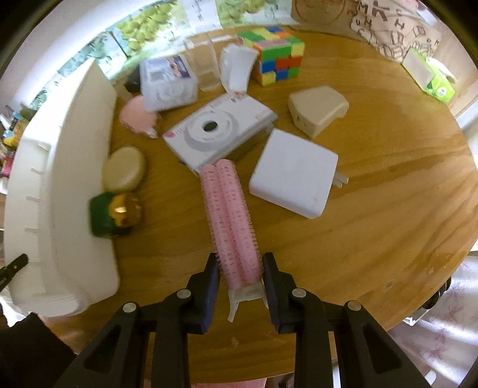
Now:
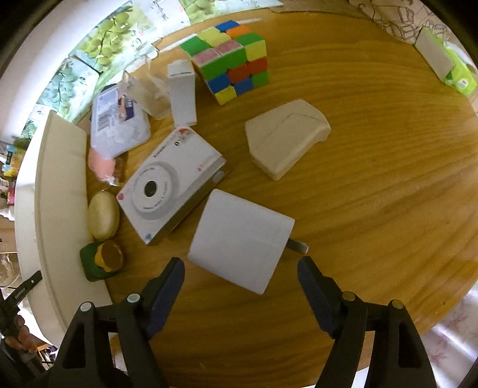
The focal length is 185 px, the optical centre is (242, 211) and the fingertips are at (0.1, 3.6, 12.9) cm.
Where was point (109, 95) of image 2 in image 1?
[159, 61]
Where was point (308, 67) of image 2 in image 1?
[322, 72]
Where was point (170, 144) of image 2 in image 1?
[226, 100]
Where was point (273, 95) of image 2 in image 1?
[300, 86]
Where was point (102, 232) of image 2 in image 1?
[122, 184]
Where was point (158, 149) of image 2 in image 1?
[213, 103]
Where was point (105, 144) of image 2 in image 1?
[153, 97]
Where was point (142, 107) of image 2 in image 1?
[194, 74]
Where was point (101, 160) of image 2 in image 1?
[143, 112]
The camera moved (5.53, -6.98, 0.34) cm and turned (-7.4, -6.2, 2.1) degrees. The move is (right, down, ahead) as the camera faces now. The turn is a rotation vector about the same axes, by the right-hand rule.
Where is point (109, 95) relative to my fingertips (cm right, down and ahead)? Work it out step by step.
Match in image 1: (159, 61)
Lens distortion: too large to triangulate
Depth ≈ 13.5 cm
Right of the camera ≈ -14.8 cm
Down from the camera ≈ -12.9 cm
From the fingertips = (right, down, depth) − fingertips = (-14.8, -12.9, 13.5) − (0.1, 3.6, 12.9) = (-14.9, -16.5, 0.6) cm
Would closing now pinch that exact spot? no
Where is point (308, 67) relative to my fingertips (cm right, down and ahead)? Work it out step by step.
Match in image 1: (322, 72)
Lens distortion: too large to triangulate
Depth ≈ 13.8 cm
Right of the camera ≈ 6.8 cm
Down from the camera ≈ -14.8 cm
From the fingertips = (right, down, depth) − fingertips = (6.8, -14.8, 13.8) − (0.1, 3.6, 12.9) = (6.7, -18.4, 0.9) cm
Would closing now pinch that exact spot? no
